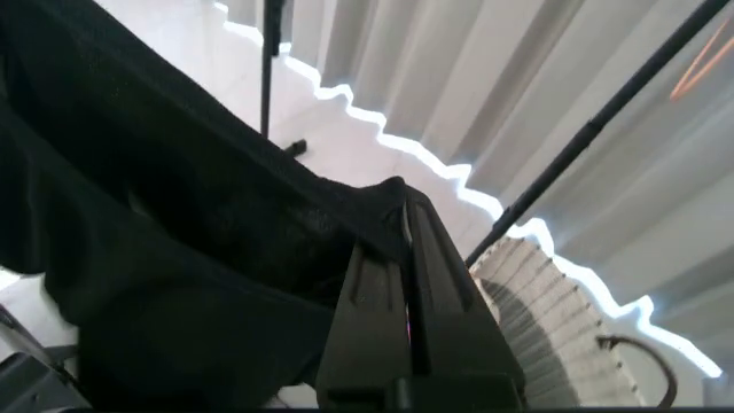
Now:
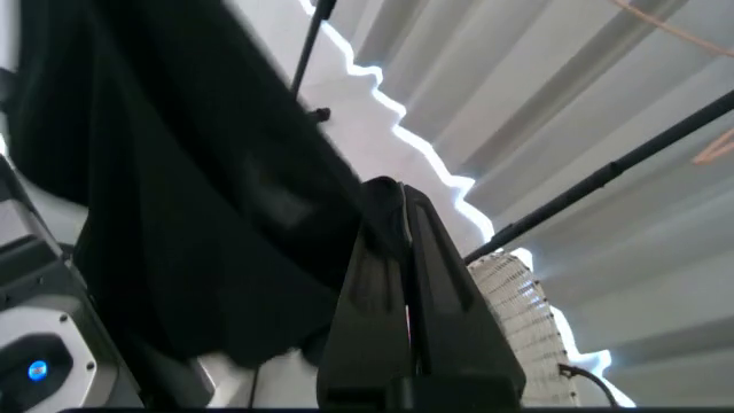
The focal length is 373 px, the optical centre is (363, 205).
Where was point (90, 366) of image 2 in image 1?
out of view
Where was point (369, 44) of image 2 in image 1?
[331, 63]
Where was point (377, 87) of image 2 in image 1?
[351, 104]
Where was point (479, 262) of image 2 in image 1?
[488, 253]
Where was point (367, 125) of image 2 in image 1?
[346, 145]
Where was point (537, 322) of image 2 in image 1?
[563, 299]
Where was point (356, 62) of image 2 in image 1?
[322, 85]
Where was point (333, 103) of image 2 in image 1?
[308, 133]
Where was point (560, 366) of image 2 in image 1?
[598, 339]
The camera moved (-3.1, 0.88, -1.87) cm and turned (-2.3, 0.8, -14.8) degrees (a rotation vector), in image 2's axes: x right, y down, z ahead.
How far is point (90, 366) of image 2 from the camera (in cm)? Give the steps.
In image 1: out of view, so can't triangulate
Depth ≈ 38.4 cm
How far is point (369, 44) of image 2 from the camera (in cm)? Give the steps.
In image 1: (331, 63)
Lens distortion: small
Corrected for the turn = (331, 63) rotated by (2.3, -0.8, 14.8) degrees = (365, 41)
Disparity in x = 365 - 369 = -4 px, too small to triangulate
Depth ≈ 147.0 cm
